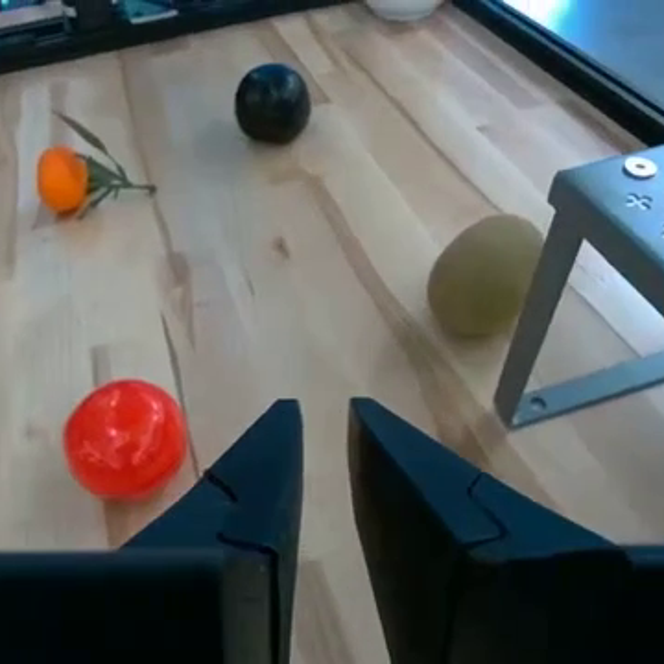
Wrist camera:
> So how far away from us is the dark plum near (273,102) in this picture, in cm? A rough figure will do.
44 cm
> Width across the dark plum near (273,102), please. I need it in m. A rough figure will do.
0.06 m
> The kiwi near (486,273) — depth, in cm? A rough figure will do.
30 cm
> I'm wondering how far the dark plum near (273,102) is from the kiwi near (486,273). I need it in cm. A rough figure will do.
23 cm
